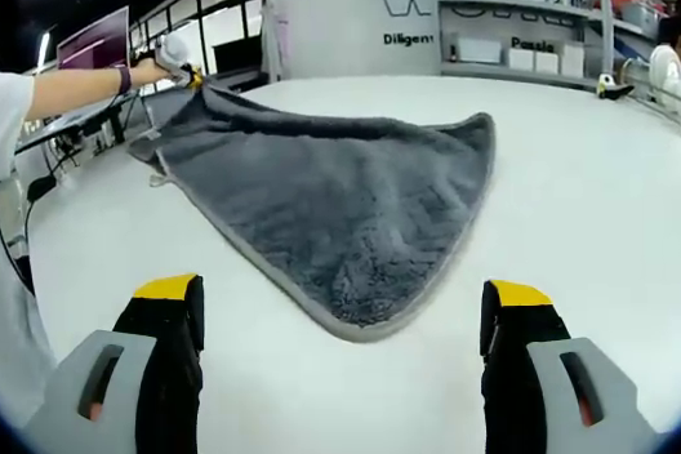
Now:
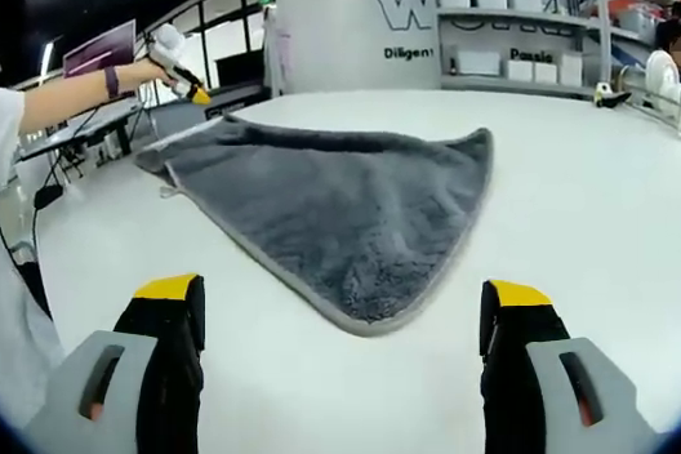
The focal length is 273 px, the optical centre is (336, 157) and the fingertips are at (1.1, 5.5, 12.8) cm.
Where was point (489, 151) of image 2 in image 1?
[490, 140]
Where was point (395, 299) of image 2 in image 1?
[390, 301]
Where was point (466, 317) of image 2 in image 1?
[465, 318]
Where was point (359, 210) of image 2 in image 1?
[353, 201]
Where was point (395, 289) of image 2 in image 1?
[390, 289]
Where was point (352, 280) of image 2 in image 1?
[343, 280]
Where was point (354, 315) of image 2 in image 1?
[344, 318]
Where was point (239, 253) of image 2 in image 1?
[228, 248]
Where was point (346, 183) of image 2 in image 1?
[340, 172]
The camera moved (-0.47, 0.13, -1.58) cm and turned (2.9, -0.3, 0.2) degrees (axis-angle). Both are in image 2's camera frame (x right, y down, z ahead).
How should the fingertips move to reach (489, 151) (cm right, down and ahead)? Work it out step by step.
Same point in image 1: (490, 140)
Lens distortion: too large to triangulate
Depth by eye ≈ 29.9 cm
Right of the camera ≈ 18.8 cm
Down from the camera ≈ -0.8 cm
Offset = (right, down, depth) - fingertips = (18.8, -0.8, 29.9) - (1.1, 5.5, 12.8) = (17.7, -6.3, 17.1) cm
Would closing now pinch that exact spot? no
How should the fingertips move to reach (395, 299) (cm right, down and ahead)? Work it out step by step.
Same point in image 1: (390, 301)
Lens distortion: noticeable, but triangulation still works here
Corrected for the turn = (390, 301) rotated by (-2.9, 0.3, -0.2) degrees = (394, 319)
Disparity in y = 319 - 299 = 20 px
Pixels from centre = 319 - 157 = 162 px
Depth = (focal length · move down - pixels from centre · move ahead) / disparity = (273 · 0.13 - 162 · (-1.58)) / 20 = (35.49 - (-255.96)) / 20 = 291.45 / 20 = 14.6 cm
Right of the camera ≈ 3.5 cm
Down from the camera ≈ 8.6 cm
Offset = (right, down, depth) - fingertips = (3.5, 8.6, 14.6) - (1.1, 5.5, 12.8) = (2.4, 3.1, 1.8) cm
Would closing now pinch that exact spot? no
